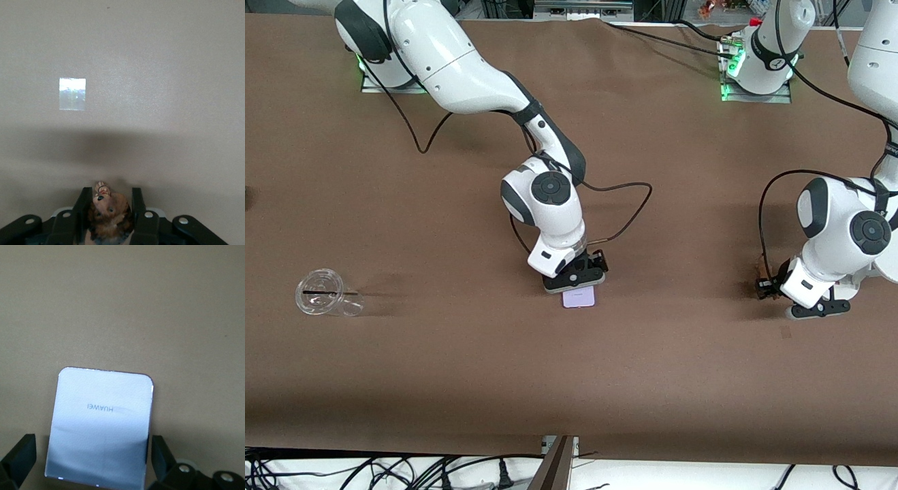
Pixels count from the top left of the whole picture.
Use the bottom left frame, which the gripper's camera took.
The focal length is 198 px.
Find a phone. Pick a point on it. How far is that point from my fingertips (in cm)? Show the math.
Where the fingertips would meet: pixel (95, 440), depth ≈ 16.4 cm
Phone: pixel (100, 426), depth ≈ 14.7 cm
Ahead = object depth − fingertip depth = 14.7 − 16.4 = -1.7 cm
Right of the fingertips ≈ 0.4 cm
Down from the fingertips ≈ -1.7 cm
Distance = √(ahead² + right² + down²) = √((-1.7)² + 0.4² + (-1.7)²) = 2.4 cm
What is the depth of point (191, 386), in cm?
16.2
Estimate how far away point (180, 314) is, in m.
0.17
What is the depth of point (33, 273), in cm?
19.2
